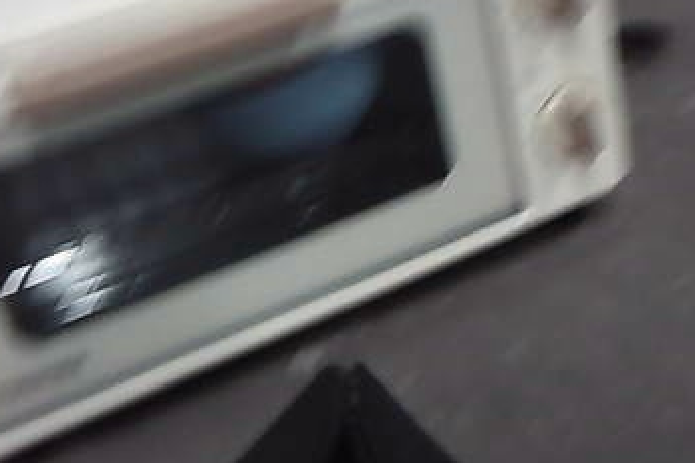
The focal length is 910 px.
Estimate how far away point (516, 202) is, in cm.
47.2
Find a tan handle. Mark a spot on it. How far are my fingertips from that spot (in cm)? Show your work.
Where the fingertips would meet: at (343, 395), depth ≈ 13.3 cm
Tan handle: at (129, 67), depth ≈ 35.7 cm
Ahead = object depth - fingertip depth = 35.7 - 13.3 = 22.4 cm
Right of the fingertips ≈ -8.3 cm
Down from the fingertips ≈ -8.3 cm
Total distance = √(ahead² + right² + down²) = √(22.4² + (-8.3)² + (-8.3)²) = 25.3 cm
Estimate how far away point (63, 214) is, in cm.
38.4
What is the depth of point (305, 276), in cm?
44.3
